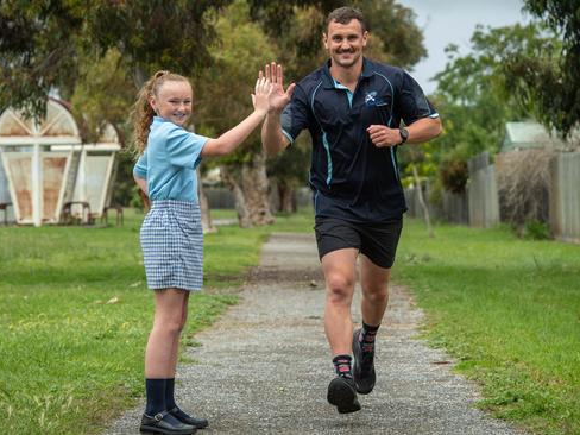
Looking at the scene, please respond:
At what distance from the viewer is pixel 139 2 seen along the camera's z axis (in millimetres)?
16141

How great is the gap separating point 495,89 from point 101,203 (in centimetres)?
3244

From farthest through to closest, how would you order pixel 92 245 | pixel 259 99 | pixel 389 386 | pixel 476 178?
pixel 476 178 > pixel 92 245 > pixel 389 386 > pixel 259 99

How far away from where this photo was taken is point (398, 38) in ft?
152

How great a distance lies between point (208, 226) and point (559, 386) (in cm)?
3144

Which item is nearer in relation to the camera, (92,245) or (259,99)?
(259,99)

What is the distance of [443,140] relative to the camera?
63877 mm

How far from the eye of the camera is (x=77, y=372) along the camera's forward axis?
27.0ft

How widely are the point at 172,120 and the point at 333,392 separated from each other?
1534 mm

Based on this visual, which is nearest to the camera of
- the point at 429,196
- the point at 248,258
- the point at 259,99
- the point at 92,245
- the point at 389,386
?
the point at 259,99

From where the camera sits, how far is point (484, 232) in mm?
36800

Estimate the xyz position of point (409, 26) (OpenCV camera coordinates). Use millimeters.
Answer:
(4079, -6514, 46623)

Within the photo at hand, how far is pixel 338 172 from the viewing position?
7127 millimetres

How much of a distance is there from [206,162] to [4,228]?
9324 mm

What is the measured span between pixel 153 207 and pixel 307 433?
133 cm

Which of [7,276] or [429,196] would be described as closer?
[7,276]

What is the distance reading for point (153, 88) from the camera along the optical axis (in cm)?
677

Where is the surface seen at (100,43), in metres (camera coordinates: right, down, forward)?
(-2.25, -2.06, 16.22)

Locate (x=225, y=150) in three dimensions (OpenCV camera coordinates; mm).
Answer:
(-304, -315, 6421)

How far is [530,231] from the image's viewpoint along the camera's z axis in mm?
30454

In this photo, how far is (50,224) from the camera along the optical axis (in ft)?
149

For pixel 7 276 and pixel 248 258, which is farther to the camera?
pixel 248 258

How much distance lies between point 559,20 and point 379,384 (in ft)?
29.7
